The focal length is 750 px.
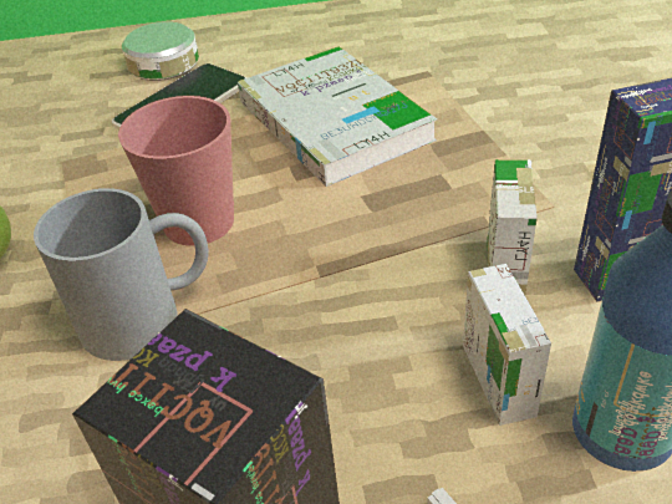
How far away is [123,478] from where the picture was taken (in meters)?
0.305

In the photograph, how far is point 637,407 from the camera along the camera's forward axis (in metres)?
0.430

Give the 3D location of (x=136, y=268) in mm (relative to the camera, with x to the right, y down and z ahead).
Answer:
(-138, 11, 523)

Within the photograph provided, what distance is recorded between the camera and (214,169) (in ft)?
1.993

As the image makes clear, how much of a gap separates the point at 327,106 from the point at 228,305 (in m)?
0.260

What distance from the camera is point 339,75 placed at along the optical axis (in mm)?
807

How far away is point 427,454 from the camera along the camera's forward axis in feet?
1.611

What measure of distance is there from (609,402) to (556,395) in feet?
0.254

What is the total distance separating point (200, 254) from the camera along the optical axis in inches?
22.65

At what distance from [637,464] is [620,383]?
75 mm

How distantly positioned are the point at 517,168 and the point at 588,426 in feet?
0.658

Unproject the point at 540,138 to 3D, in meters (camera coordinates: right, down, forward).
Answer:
(0.201, -0.111, 0.743)

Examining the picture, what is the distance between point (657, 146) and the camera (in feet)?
1.595

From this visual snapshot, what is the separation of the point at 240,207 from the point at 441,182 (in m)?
0.187

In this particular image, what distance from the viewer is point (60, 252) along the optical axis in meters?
0.556

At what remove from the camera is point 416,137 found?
2.413 feet

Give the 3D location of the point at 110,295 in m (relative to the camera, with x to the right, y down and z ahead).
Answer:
(-0.156, 0.030, 0.522)
